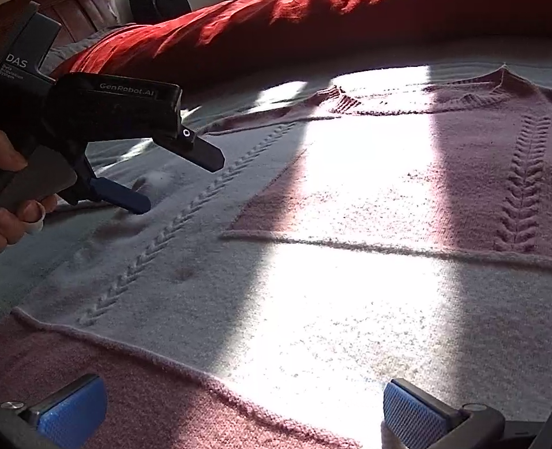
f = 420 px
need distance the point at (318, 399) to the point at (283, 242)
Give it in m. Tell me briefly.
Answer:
approx 0.109 meters
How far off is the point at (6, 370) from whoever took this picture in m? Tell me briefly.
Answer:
Roughly 0.236 meters from the viewpoint.
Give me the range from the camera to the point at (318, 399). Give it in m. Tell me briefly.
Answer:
About 0.155 meters.
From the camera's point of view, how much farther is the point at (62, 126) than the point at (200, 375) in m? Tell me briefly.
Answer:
Around 0.062 meters, I think.
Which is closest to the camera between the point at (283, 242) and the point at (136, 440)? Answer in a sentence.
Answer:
That's the point at (136, 440).
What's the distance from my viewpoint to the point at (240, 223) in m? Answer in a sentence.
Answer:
The camera is 0.284 meters from the point at (240, 223).
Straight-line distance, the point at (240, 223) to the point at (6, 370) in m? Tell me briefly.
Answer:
Close to 0.190 meters.
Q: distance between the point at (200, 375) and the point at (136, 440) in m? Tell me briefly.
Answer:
Looks like 0.041 meters.
